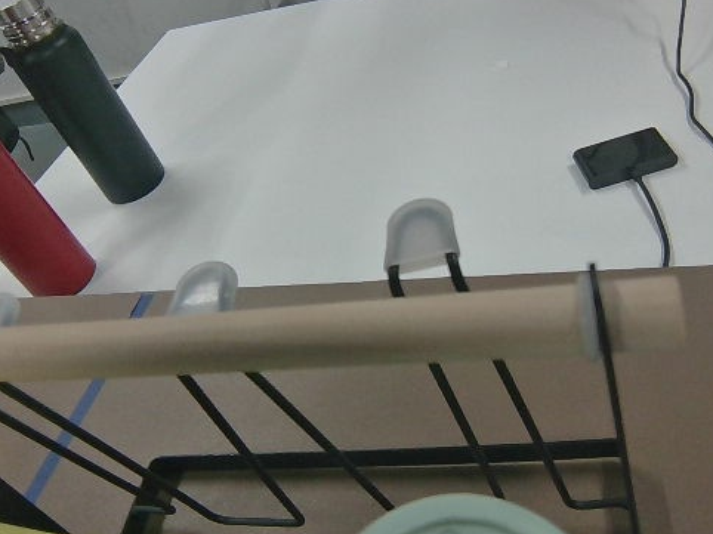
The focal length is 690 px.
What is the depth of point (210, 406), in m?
0.214
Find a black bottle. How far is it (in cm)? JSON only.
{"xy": [48, 51], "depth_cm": 65.3}
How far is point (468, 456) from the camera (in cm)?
30.6
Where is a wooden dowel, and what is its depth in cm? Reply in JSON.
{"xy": [508, 321], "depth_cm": 13.4}
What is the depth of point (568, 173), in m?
0.600
